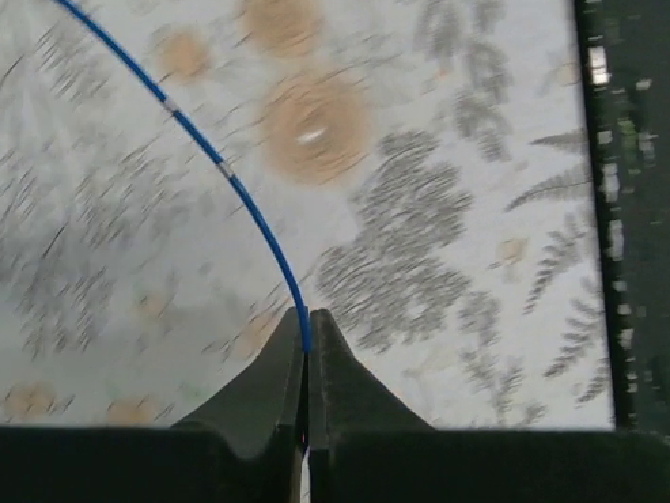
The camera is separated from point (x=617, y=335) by 25.0 cm.
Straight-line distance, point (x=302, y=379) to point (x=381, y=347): 13.6 cm.
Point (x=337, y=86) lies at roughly 21.7 cm from the camera.
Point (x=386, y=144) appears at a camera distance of 22.3 cm.
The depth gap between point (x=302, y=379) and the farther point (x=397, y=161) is 12.6 cm.
